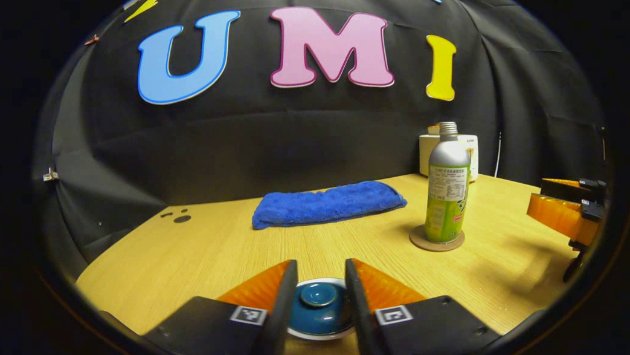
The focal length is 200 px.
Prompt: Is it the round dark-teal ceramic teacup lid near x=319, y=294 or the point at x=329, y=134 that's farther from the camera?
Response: the point at x=329, y=134

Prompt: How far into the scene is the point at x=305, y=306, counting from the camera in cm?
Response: 9.7 centimetres

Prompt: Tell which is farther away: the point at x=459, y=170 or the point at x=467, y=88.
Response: the point at x=467, y=88

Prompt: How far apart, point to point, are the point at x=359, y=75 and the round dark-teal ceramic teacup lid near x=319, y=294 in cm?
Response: 56.1 centimetres

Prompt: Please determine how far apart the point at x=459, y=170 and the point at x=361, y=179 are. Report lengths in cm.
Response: 42.2 centimetres

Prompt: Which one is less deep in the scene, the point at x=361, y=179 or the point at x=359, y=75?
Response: the point at x=359, y=75

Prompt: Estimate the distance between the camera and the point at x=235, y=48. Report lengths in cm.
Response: 37.5 centimetres

